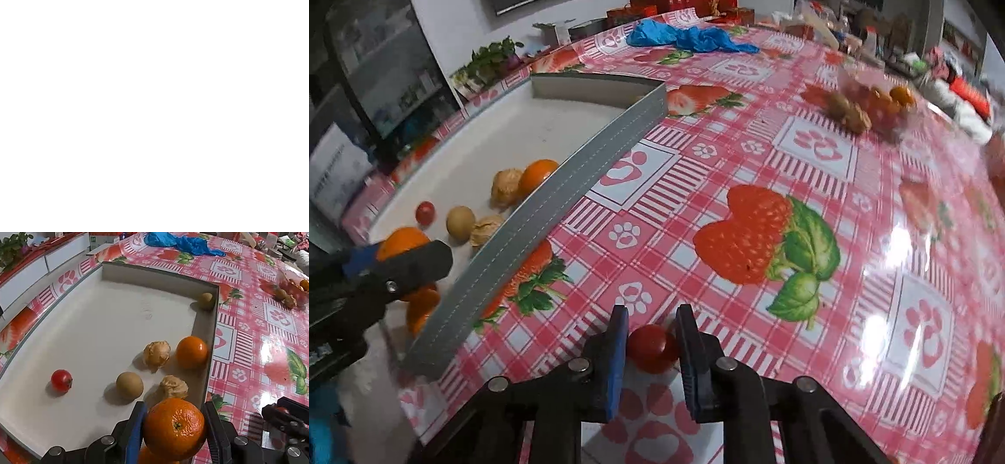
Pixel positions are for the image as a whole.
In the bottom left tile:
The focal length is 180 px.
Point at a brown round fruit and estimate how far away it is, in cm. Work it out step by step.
Pixel: (129, 386)
Edge pixels: (117, 393), (141, 378)
Apparent size = sqrt((141 - 117)^2 + (393 - 378)^2) = 28 px
Physical size: about 2.6 cm
Depth = focal length * physical size / apparent size = 180 * 2.6 / 28 = 16.7 cm
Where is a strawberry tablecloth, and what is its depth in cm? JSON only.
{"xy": [275, 336], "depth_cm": 26.6}
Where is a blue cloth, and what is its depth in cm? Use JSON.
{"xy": [182, 244], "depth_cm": 42.9}
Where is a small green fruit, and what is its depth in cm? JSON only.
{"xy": [205, 301], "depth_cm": 25.6}
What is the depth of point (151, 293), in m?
0.28
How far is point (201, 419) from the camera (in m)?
0.10
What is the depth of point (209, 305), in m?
0.26
